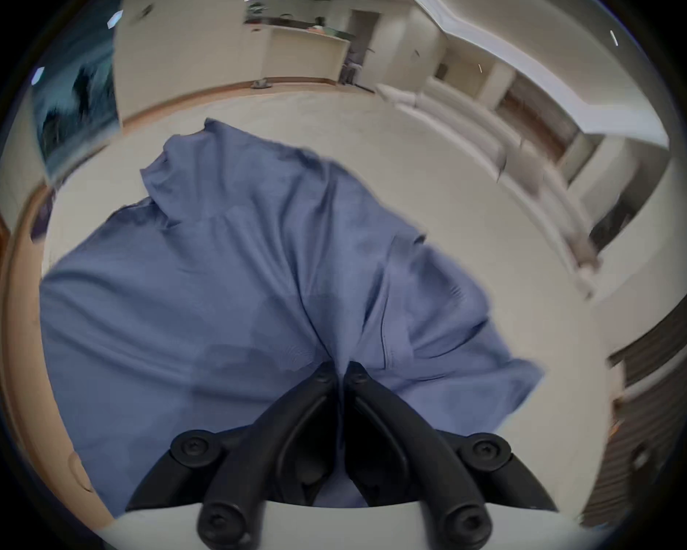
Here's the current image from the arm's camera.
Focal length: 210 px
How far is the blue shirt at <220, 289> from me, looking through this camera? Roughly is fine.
13 cm.
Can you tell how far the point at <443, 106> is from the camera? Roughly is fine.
149 cm.
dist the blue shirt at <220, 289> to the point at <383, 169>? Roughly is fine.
29 cm.
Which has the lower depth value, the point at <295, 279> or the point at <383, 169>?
The point at <295, 279>.
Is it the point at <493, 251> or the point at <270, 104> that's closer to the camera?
The point at <493, 251>.
